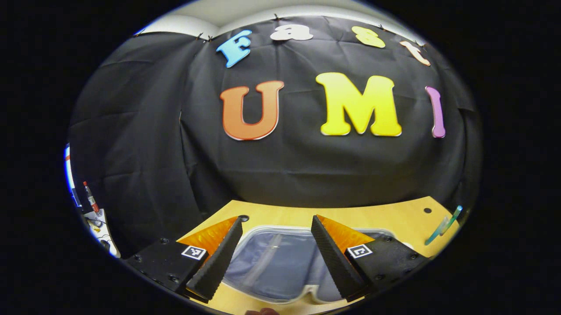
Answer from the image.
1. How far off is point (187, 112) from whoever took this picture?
Roughly 57.3 cm
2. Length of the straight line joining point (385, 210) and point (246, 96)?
Roughly 83.0 cm
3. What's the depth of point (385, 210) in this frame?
Roughly 43.0 cm
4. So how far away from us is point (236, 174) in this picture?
Roughly 60.2 cm
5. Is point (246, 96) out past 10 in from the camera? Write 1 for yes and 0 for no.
1
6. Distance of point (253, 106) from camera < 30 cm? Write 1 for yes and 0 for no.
0
